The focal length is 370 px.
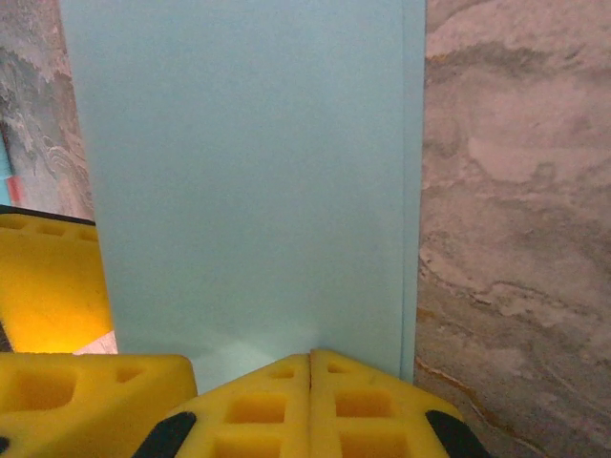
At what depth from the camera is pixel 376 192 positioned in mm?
73

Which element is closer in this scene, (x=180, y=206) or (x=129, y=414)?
(x=129, y=414)

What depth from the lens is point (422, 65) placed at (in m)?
0.06

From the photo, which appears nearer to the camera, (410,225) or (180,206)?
(410,225)

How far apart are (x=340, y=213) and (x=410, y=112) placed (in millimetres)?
24

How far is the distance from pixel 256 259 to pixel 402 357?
4.2cm

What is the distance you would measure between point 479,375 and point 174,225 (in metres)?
0.08

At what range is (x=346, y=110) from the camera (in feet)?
0.24

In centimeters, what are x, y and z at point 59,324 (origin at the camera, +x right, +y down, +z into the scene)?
(-8.4, 3.2, 12.5)

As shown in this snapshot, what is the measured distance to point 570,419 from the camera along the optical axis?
59mm

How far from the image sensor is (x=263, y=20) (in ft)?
0.26

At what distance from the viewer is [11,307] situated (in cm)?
11.8

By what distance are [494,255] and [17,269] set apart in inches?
5.24

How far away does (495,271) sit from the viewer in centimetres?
6.2

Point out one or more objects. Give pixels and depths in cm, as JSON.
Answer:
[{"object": "paper", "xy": [248, 172], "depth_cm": 8.9}]

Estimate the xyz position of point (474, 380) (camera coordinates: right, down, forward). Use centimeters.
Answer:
(3.1, 2.8, 6.8)

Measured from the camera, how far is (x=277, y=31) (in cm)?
7.7

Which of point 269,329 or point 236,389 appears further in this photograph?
point 269,329
